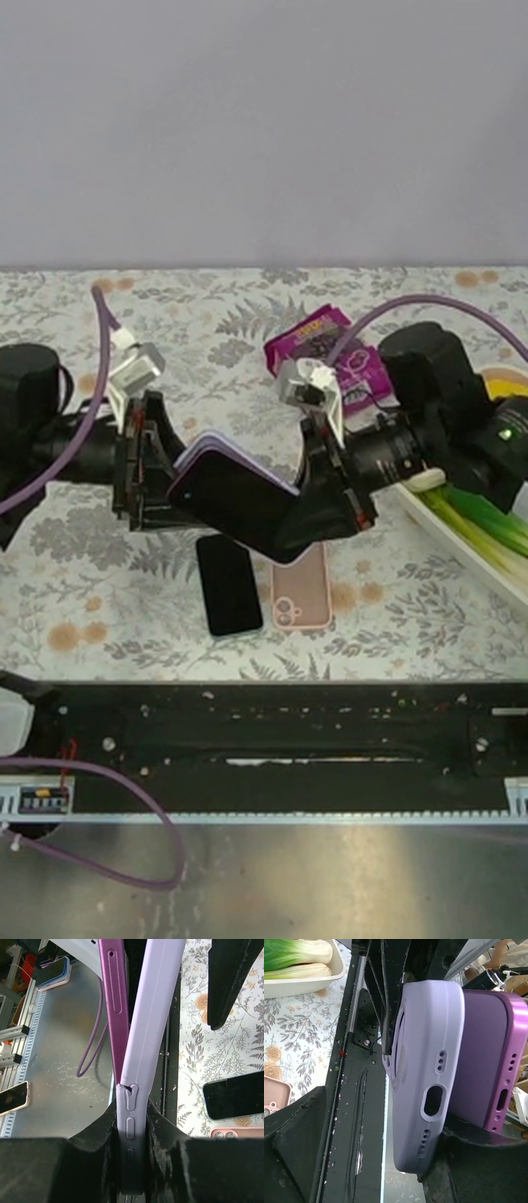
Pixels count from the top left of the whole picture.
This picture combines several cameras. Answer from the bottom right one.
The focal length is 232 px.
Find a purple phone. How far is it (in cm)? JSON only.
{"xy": [485, 1054], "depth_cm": 7.7}
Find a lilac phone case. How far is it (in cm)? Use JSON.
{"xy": [426, 1066], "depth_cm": 7.5}
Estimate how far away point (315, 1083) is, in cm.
46.5
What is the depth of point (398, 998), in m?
0.165
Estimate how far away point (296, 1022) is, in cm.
49.7
